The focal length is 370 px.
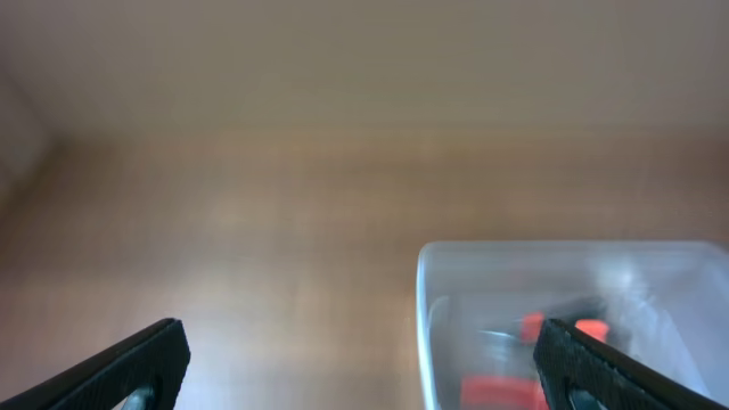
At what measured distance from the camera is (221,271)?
481 millimetres

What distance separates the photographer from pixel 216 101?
0.590 metres

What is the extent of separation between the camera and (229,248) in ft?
1.647

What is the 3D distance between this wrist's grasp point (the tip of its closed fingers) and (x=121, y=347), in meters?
0.053

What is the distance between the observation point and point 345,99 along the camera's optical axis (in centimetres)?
59.1

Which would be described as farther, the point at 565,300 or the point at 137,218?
the point at 137,218

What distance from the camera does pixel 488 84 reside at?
57.6cm

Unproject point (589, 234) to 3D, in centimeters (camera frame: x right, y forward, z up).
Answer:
(30.8, 50.7, -4.0)

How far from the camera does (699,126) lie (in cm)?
64.0

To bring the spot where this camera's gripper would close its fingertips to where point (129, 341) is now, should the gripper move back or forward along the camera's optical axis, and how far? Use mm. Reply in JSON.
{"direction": "back", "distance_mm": 18}

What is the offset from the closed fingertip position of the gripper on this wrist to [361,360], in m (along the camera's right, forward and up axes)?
(-0.004, 0.315, -0.139)

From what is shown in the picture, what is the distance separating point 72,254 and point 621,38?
2.705 ft

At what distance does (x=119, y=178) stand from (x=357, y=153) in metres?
0.383

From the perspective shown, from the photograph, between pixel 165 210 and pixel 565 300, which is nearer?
pixel 565 300

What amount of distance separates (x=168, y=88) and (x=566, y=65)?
0.610 meters

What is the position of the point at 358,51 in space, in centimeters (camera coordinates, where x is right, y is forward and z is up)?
(-1.2, 52.6, 21.9)

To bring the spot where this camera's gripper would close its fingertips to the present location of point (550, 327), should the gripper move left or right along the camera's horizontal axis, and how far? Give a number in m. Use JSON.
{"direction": "right", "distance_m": 0.046}

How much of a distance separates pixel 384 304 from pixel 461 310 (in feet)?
0.306

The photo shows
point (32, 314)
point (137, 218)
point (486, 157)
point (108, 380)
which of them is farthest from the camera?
point (486, 157)

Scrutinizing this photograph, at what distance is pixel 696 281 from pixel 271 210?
0.522 meters

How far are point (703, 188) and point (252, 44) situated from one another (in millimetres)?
700

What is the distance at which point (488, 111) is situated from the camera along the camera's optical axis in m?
0.616

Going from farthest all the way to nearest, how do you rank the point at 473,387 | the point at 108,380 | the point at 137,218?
the point at 137,218 > the point at 473,387 > the point at 108,380

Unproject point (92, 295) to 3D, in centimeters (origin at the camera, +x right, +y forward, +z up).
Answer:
(-34.6, 46.3, -11.4)

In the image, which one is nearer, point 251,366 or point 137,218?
point 251,366

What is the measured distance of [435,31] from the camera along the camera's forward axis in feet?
1.656

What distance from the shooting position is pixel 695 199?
0.542 m
